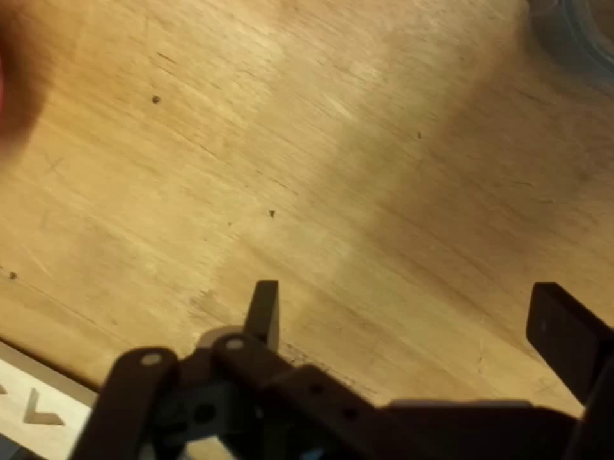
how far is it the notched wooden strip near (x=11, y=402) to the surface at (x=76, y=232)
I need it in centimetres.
About 14.5 centimeters, straight-line.
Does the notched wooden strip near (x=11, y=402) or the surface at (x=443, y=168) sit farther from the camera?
The notched wooden strip near (x=11, y=402) is further away.
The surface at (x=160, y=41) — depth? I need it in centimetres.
Depth: 25.8 centimeters.
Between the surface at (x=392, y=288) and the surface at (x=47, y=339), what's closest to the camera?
I'd say the surface at (x=392, y=288).
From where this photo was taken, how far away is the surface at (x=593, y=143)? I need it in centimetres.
The surface at (x=593, y=143) sits about 23.5 centimeters away.
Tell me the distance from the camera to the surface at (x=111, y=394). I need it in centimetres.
Depth: 9.6 centimeters.
